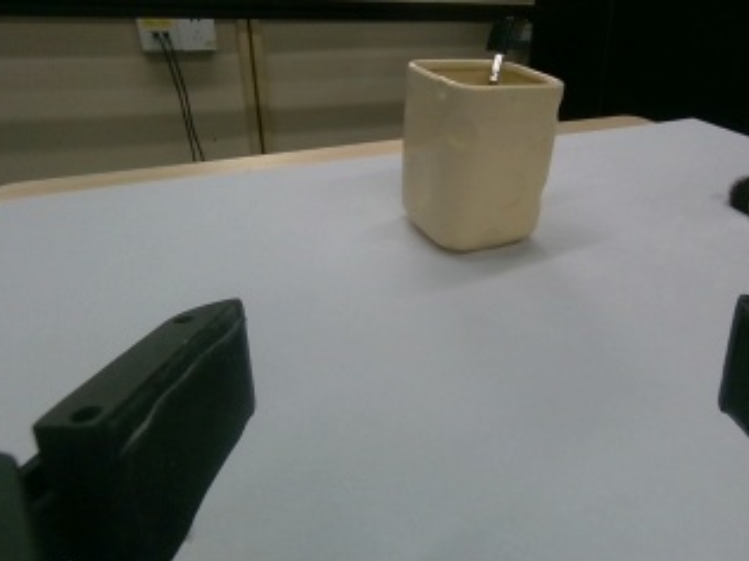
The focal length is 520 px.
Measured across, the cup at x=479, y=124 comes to 10 centimeters.
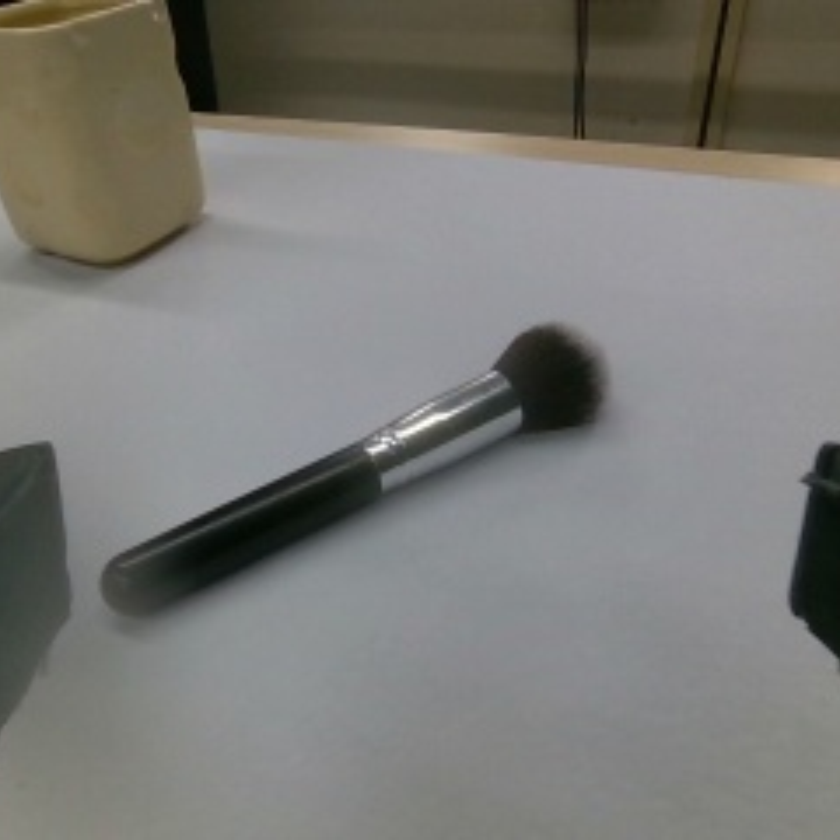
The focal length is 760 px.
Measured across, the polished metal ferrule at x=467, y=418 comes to 2 centimeters.
